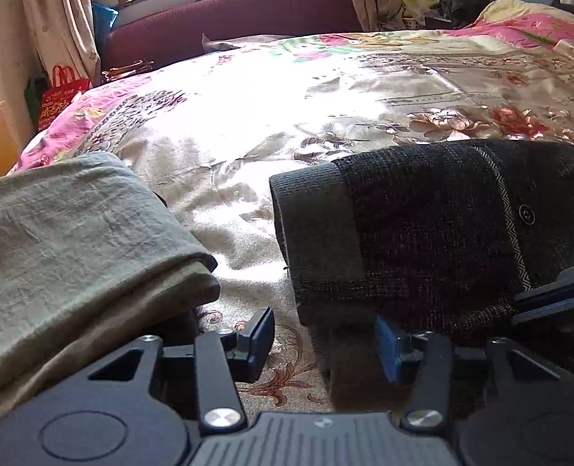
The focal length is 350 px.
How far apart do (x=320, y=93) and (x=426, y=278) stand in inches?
17.32

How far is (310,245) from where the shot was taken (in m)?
0.18

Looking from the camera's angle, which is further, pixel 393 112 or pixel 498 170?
pixel 393 112

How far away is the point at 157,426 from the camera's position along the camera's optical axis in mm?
55

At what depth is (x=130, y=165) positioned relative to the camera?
0.40m

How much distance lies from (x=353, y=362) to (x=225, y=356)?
9.6cm

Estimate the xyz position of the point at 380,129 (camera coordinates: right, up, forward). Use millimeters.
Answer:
(111, 126, 393)

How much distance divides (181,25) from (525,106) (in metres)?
1.98

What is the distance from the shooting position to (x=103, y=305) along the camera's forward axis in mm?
146

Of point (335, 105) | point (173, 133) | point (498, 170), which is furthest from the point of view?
point (335, 105)

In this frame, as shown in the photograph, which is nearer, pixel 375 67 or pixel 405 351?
pixel 405 351

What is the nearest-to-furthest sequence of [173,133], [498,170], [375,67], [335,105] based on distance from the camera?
[498,170], [173,133], [335,105], [375,67]

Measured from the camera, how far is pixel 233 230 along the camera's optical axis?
0.898ft

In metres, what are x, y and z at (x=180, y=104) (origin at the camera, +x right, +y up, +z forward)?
(-0.188, 0.220, 0.549)

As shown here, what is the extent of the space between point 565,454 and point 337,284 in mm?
137

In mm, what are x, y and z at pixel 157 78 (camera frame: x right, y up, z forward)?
(-413, 475, 943)

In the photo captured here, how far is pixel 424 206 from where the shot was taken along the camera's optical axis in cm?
18.1

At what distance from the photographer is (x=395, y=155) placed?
195 millimetres

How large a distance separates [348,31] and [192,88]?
5.510ft

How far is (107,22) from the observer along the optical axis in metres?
1.67

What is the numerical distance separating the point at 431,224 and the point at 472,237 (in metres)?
0.03

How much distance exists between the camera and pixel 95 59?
1705 millimetres

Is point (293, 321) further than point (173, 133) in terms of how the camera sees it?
No
